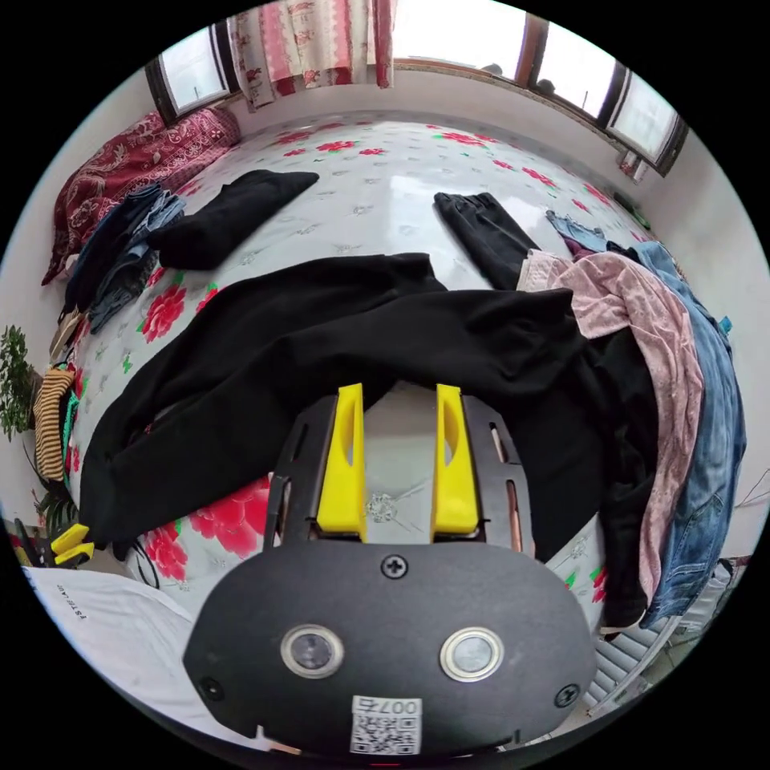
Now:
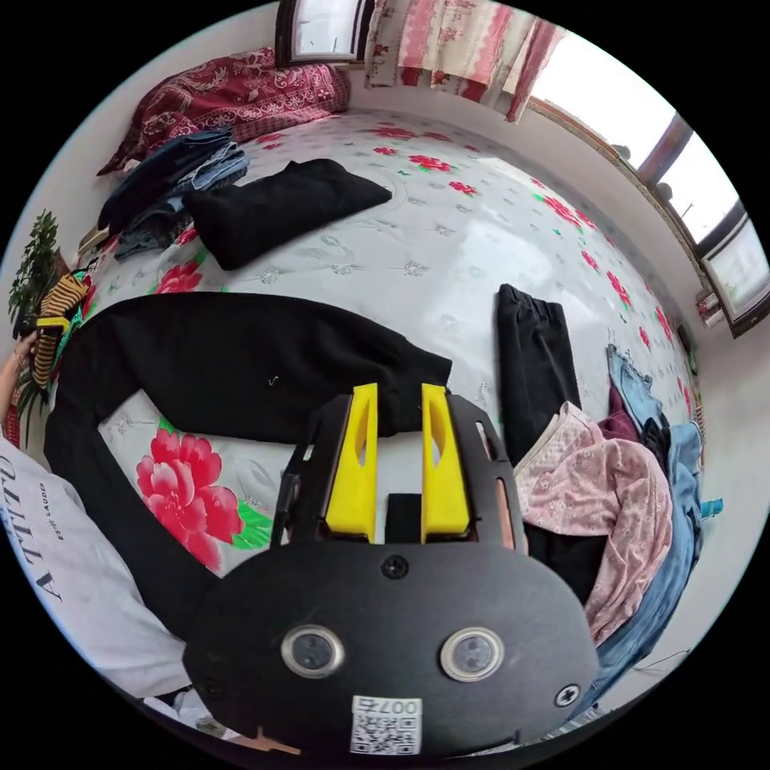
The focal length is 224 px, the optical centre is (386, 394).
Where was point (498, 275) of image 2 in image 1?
[429, 193]
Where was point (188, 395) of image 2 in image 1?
[211, 362]
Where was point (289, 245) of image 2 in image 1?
[255, 234]
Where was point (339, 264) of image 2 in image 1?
[302, 228]
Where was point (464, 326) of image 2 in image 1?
[420, 228]
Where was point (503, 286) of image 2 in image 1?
[436, 196]
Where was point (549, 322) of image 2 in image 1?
[485, 206]
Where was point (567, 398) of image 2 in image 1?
[528, 248]
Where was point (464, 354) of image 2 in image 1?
[431, 245]
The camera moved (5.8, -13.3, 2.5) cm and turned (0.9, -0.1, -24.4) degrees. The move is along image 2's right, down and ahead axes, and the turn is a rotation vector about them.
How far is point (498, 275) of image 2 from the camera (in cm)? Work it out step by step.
In image 1: (429, 193)
Lens distortion: too large to triangulate
Estimated depth ~ 34.7 cm
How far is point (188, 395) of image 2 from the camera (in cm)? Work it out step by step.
In image 1: (211, 362)
Lens distortion: too large to triangulate
Estimated depth ~ 22.6 cm
